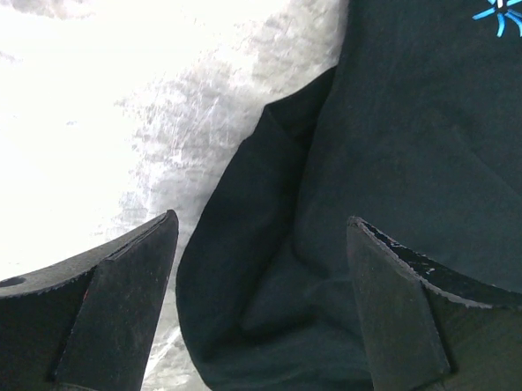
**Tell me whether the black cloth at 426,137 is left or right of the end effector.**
Right.

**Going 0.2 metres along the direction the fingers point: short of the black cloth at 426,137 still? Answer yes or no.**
No.

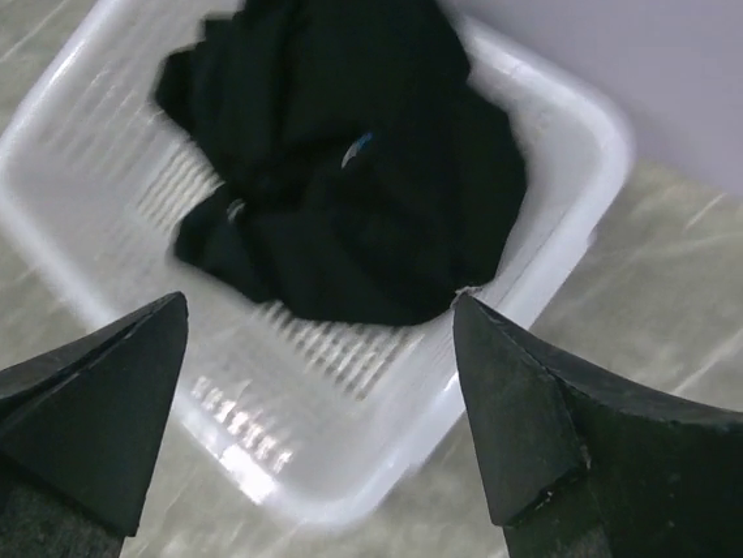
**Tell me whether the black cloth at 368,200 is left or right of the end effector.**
Right.

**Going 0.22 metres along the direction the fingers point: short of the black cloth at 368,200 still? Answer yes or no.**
No.

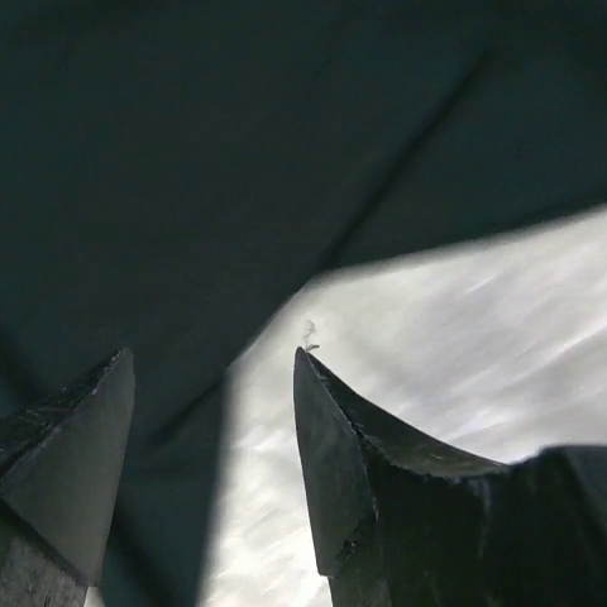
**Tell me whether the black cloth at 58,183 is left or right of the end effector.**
Left.

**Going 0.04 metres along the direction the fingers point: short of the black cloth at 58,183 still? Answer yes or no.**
Yes.

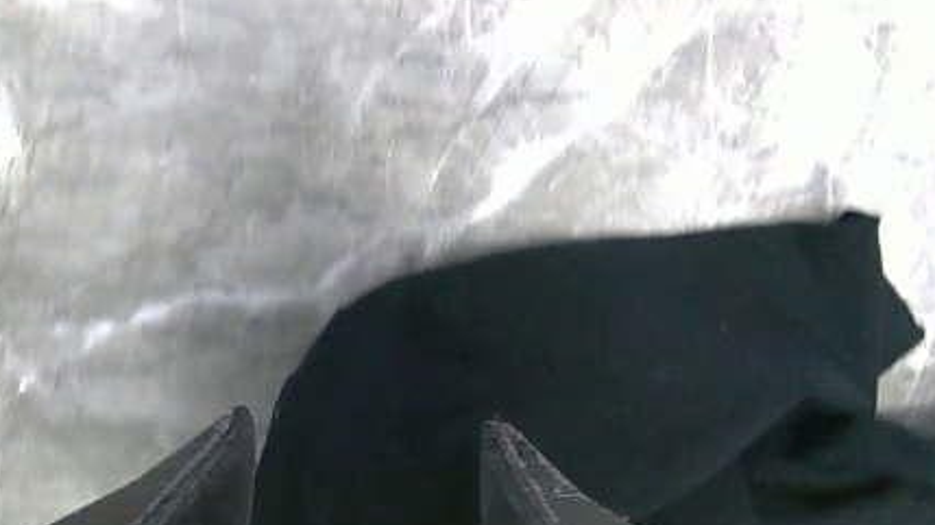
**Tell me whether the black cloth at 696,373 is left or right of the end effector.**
Right.

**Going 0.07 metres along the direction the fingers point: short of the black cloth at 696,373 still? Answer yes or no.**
No.

